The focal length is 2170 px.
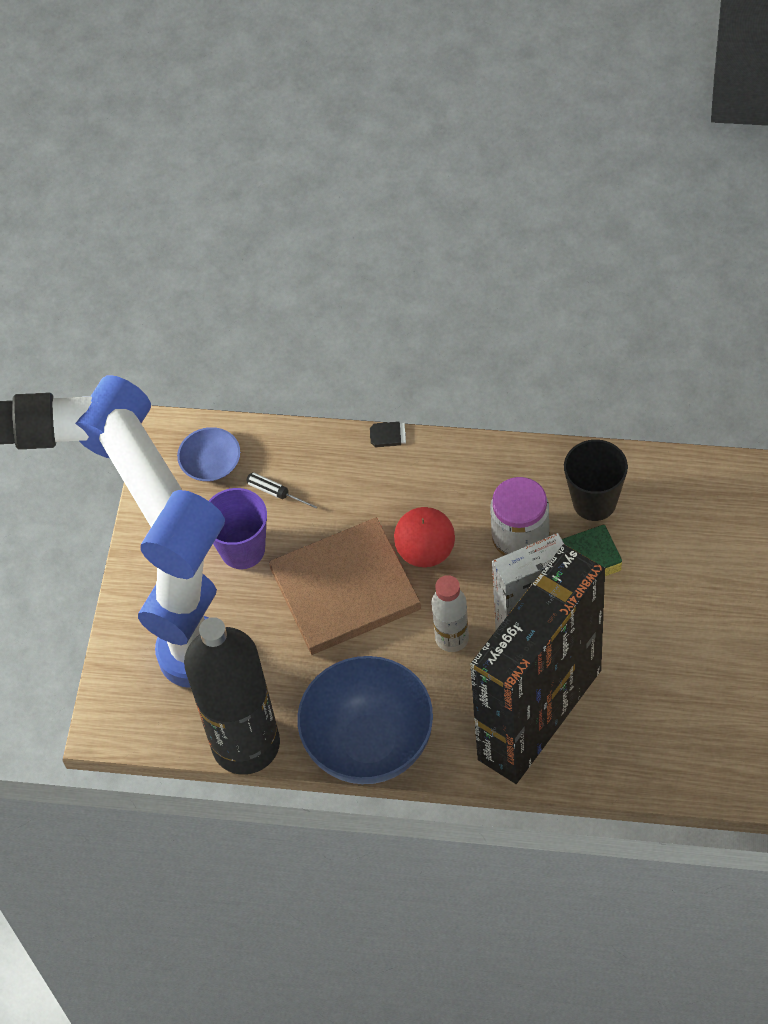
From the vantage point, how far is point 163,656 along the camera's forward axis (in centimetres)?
278.2

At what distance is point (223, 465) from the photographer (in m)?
2.961

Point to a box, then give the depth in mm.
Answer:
(344,585), 2833 mm

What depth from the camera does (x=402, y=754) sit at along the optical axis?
2716 millimetres

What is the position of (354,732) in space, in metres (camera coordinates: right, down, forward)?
(-0.037, 0.279, 2.743)

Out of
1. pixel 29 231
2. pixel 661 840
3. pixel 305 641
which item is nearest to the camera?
pixel 305 641

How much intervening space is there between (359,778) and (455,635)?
238 mm

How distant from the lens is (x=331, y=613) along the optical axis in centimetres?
281.3

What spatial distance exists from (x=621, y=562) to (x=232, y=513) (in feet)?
1.695

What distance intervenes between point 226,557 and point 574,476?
0.472m

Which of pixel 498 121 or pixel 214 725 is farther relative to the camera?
pixel 498 121

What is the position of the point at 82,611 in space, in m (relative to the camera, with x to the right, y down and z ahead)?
(-0.532, 0.175, 3.824)

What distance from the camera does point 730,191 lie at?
420.2 centimetres

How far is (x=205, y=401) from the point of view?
158.87 inches

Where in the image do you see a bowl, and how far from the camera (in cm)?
(208,454), 297.2 cm

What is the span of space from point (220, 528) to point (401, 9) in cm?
226.6

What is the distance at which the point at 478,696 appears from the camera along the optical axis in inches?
100.29

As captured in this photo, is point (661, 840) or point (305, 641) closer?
point (305, 641)

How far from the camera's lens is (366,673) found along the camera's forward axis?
2.744 m
